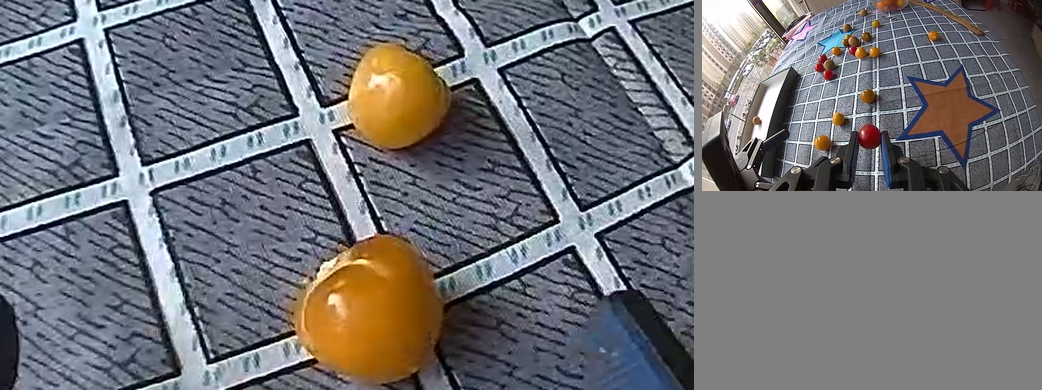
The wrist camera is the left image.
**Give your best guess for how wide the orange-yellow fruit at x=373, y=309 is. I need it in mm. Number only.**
24

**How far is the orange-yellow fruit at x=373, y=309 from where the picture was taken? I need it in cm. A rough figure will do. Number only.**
12

